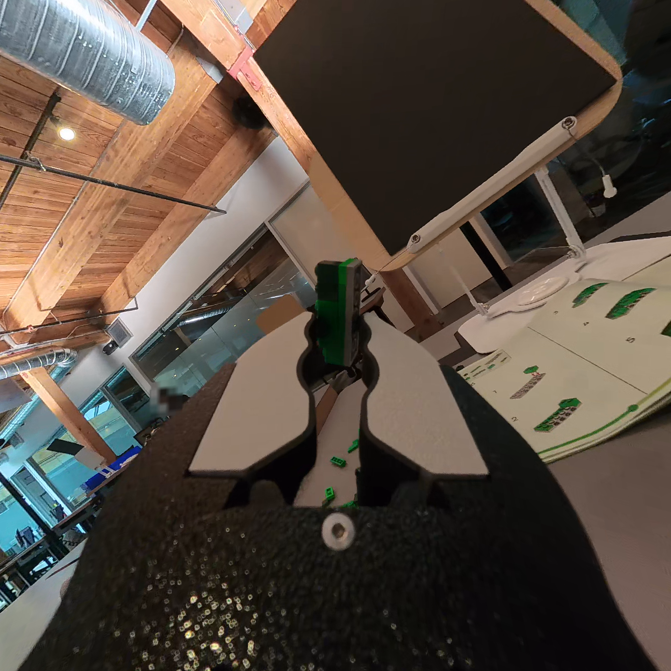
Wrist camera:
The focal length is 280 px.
- point (35, 195) farther than point (659, 330) by: 2535 millimeters.
- z offset point (636, 424) from point (589, 668): 125 millimeters.
- distance between point (307, 459) and point (636, 424): 201 millimeters.
- point (307, 459) distance from lens: 74 millimeters.
- estimated depth of point (607, 173): 2206 millimeters.
- point (44, 59) depth value: 1331 millimeters.
